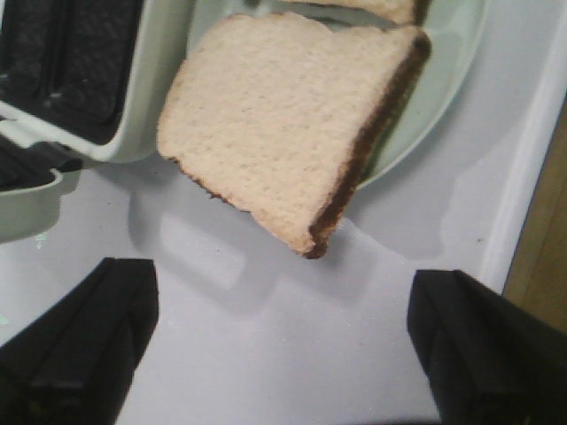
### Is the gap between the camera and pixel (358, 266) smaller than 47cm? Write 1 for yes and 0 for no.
1

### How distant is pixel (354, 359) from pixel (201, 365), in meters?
0.122m

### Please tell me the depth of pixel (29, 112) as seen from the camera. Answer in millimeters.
334mm

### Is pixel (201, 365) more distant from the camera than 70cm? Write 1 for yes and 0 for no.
0

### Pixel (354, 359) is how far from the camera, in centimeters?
21.6cm

